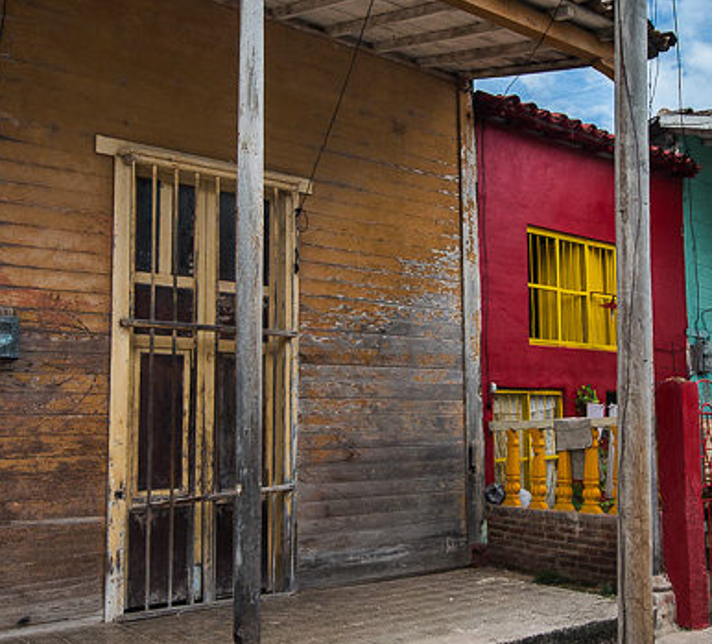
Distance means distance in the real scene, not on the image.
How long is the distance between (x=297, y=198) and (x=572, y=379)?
3.92 meters

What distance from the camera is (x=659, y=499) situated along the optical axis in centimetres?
661

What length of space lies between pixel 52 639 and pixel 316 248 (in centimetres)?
332

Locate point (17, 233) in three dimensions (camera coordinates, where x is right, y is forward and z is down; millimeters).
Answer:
(-2029, 5917, -530)

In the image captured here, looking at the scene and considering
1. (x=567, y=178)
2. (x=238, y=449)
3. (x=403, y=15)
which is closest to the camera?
(x=238, y=449)

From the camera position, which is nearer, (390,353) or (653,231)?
(390,353)

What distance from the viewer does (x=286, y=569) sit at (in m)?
6.95

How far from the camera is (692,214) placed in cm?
1150

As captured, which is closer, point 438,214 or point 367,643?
point 367,643

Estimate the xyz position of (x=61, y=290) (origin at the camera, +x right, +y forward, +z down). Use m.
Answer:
(-1.81, 6.05, -0.19)

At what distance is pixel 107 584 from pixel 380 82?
14.7 feet

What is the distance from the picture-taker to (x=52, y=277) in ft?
19.8

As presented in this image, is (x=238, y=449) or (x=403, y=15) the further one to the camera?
(x=403, y=15)

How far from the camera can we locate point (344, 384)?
7413mm

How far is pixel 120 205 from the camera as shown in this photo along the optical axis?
6.32 m

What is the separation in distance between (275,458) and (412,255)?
2.12 meters

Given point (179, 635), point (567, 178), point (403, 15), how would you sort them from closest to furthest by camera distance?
point (179, 635)
point (403, 15)
point (567, 178)

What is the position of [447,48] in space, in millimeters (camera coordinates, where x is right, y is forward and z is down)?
(757, 7811, -2242)

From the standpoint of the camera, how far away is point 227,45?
699 cm

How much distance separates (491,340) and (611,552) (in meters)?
2.58

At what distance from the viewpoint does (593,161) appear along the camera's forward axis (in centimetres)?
1032

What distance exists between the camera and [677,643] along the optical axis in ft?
20.1

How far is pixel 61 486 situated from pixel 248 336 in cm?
201
